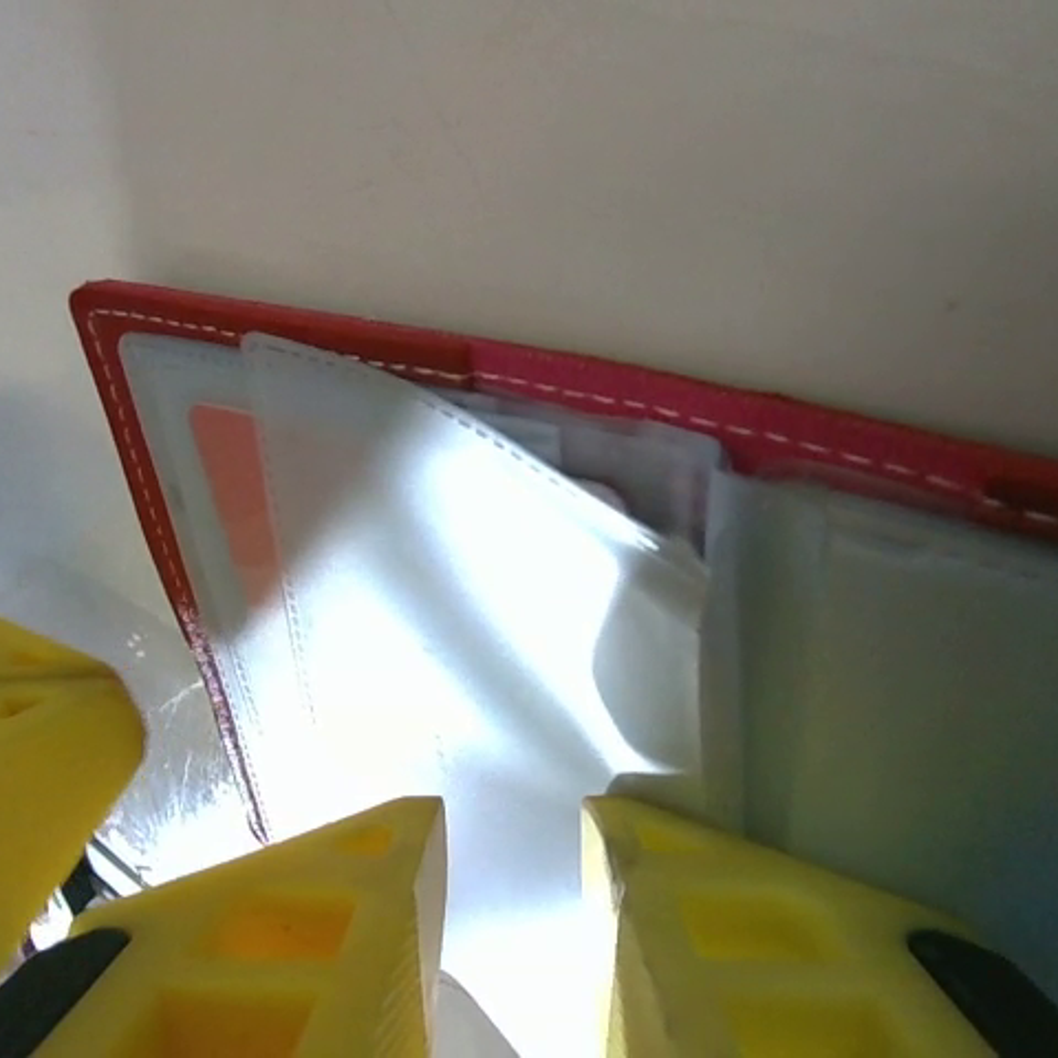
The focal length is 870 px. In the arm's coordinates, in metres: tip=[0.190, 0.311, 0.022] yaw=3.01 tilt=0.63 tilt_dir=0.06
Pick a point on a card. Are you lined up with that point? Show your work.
Card: pixel (230, 474)
Going straight down, the gripper lands at: (546, 807)
Error right in the picture ≈ -0.048 m
Error up in the picture ≈ 0.027 m
Picture right, in the arm's axes = (cos(yaw), sin(yaw)) = (cos(3.01), sin(3.01)) = (-0.991, 0.131)
Picture up, in the arm's axes = (-sin(yaw), cos(yaw)) = (-0.131, -0.991)
Move = error right · picture right + error up · picture up = -0.048 · (-0.991, 0.131) + 0.027 · (-0.131, -0.991) = (0.044, -0.033) m
New position = tip + move = (0.190, 0.311) + (0.044, -0.033) = (0.234, 0.278) m
Distance to move = √(0.044² + (-0.033)²) = 0.055 m
Lined up (within 0.02 m)? 0.055 ≥ 0.02, so no
